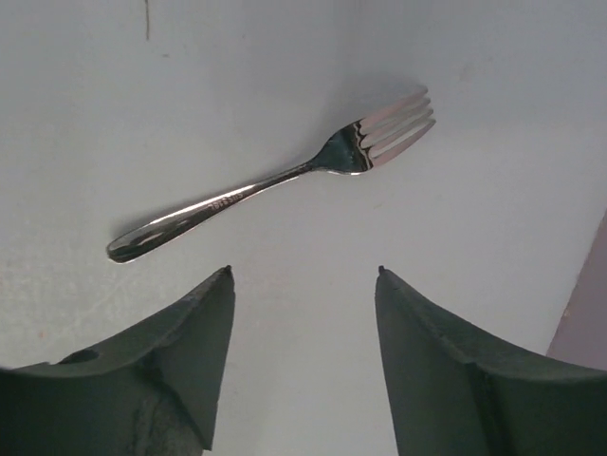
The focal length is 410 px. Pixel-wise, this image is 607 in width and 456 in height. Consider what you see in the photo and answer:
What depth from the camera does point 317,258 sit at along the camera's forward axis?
21.5cm

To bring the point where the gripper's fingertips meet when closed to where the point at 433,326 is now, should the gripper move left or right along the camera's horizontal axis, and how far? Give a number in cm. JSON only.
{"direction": "right", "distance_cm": 2.9}

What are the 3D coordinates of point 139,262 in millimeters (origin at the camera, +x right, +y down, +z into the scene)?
(-81, 17, 202)

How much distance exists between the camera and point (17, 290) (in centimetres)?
19.9

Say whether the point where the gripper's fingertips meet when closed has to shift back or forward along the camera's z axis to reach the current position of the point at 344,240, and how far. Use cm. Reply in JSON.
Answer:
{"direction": "forward", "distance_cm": 6.4}

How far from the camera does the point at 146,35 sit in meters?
0.164

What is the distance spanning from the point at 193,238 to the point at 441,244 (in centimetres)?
13.2

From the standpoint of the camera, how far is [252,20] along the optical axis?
0.167 m

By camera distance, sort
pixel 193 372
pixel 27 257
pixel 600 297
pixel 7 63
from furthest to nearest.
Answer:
pixel 600 297 → pixel 27 257 → pixel 7 63 → pixel 193 372

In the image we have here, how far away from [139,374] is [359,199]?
155 mm

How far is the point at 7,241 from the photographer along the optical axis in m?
0.189

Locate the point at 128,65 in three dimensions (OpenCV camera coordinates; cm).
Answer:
(-7.2, -6.7, 16.7)

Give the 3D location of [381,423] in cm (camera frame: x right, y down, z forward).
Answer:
(5.3, 13.1, 27.2)

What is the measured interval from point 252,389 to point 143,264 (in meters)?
0.101

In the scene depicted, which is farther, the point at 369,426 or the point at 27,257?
the point at 369,426

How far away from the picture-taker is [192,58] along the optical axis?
0.556 ft

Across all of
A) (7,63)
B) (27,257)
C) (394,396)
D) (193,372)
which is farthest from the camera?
(27,257)

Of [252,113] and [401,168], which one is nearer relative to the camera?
[252,113]

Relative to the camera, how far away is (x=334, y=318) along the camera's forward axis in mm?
232

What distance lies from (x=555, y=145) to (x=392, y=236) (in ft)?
0.315

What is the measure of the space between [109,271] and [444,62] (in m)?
0.187

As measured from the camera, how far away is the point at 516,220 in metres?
0.224

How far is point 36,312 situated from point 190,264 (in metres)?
0.081

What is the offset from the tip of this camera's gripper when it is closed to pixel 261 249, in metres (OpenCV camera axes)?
(-0.021, -0.006, 0.059)

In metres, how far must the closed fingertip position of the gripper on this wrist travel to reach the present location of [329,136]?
0.073

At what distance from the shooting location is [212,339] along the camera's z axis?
112 mm

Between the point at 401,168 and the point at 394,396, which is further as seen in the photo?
the point at 401,168
